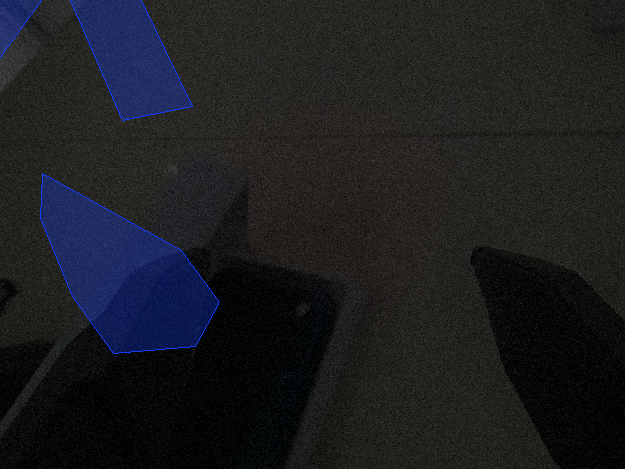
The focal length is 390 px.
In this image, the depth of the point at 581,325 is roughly 6 centimeters.
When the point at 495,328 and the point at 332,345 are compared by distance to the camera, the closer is the point at 495,328.
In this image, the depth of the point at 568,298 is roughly 7 centimeters.
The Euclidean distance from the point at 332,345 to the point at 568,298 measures 10 centimeters.
